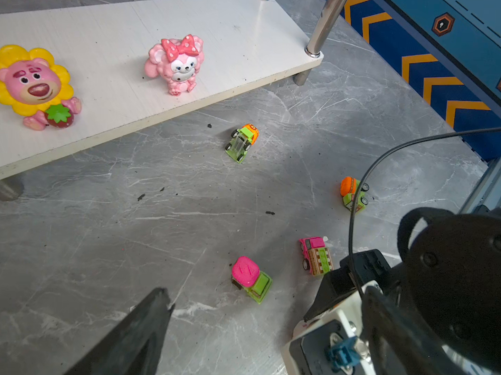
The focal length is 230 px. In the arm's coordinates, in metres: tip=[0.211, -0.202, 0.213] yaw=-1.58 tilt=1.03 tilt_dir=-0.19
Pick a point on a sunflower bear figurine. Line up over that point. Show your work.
Sunflower bear figurine: at (31, 83)
Spot straight below the gripper: (212, 312)
Error right in the image ≈ -0.183 m
Error up in the image ≈ 0.160 m
Image right, in the arm's axes = (cos(yaw), sin(yaw)) = (cos(-1.58), sin(-1.58)) = (-0.009, -1.000)
Image up, in the arm's axes = (-sin(yaw), cos(yaw)) = (1.000, -0.009)
Move = error right * image right + error up * image up = -0.183 * (-0.009, -1.000) + 0.160 * (1.000, -0.009) = (0.162, 0.182) m
Target = tip + move = (0.211, -0.202) + (0.162, 0.182) = (0.373, -0.020) m
Distance to move = sqrt(0.162^2 + 0.182^2) = 0.244 m
Lined up before the move (within 0.02 m)? 0.244 >= 0.02, so no
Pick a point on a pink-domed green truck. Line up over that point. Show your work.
Pink-domed green truck: at (251, 279)
Spot straight below the gripper: (212, 312)
Error right in the image ≈ 0.037 m
Error up in the image ≈ 0.028 m
Image right, in the arm's axes = (cos(yaw), sin(yaw)) = (cos(-1.58), sin(-1.58)) = (-0.009, -1.000)
Image up, in the arm's axes = (-sin(yaw), cos(yaw)) = (1.000, -0.009)
Move = error right * image right + error up * image up = 0.037 * (-0.009, -1.000) + 0.028 * (1.000, -0.009) = (0.028, -0.037) m
Target = tip + move = (0.211, -0.202) + (0.028, -0.037) = (0.239, -0.239) m
Distance to move = sqrt(0.028^2 + (-0.037)^2) = 0.046 m
Lined up before the move (within 0.02 m)? 0.046 >= 0.02, so no
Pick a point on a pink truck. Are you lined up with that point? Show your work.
Pink truck: at (316, 254)
Spot straight below the gripper: (212, 312)
Error right in the image ≈ 0.119 m
Error up in the image ≈ 0.057 m
Image right, in the arm's axes = (cos(yaw), sin(yaw)) = (cos(-1.58), sin(-1.58)) = (-0.009, -1.000)
Image up, in the arm's axes = (-sin(yaw), cos(yaw)) = (1.000, -0.009)
Move = error right * image right + error up * image up = 0.119 * (-0.009, -1.000) + 0.057 * (1.000, -0.009) = (0.056, -0.120) m
Target = tip + move = (0.211, -0.202) + (0.056, -0.120) = (0.267, -0.322) m
Distance to move = sqrt(0.056^2 + (-0.120)^2) = 0.132 m
Lined up (within 0.02 m)? 0.132 >= 0.02, so no
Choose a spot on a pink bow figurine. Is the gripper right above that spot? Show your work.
Pink bow figurine: at (177, 63)
Spot straight below the gripper: (212, 312)
Error right in the image ≈ -0.073 m
Error up in the image ≈ 0.220 m
Image right, in the arm's axes = (cos(yaw), sin(yaw)) = (cos(-1.58), sin(-1.58)) = (-0.009, -1.000)
Image up, in the arm's axes = (-sin(yaw), cos(yaw)) = (1.000, -0.009)
Move = error right * image right + error up * image up = -0.073 * (-0.009, -1.000) + 0.220 * (1.000, -0.009) = (0.221, 0.071) m
Target = tip + move = (0.211, -0.202) + (0.221, 0.071) = (0.432, -0.131) m
Distance to move = sqrt(0.221^2 + 0.071^2) = 0.232 m
Lined up (within 0.02 m)? 0.232 >= 0.02, so no
